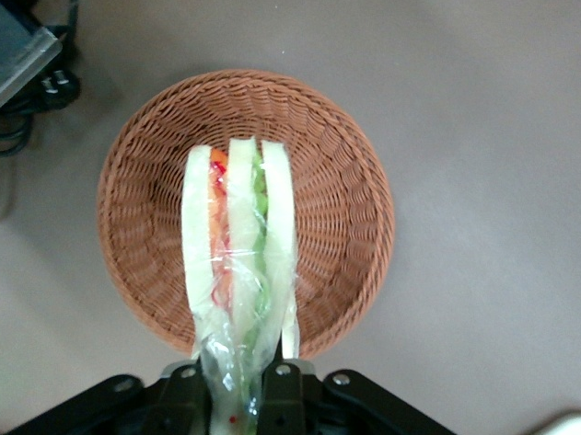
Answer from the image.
Distance between the spot at (x=107, y=187) and the basket at (x=347, y=200) please
It may not be in the frame, in which case answer NOT_FOUND.
241 mm.

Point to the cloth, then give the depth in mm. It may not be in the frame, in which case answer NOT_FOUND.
NOT_FOUND

I want to know how far the spot at (x=150, y=215) is from the spot at (x=480, y=93).
367 mm.

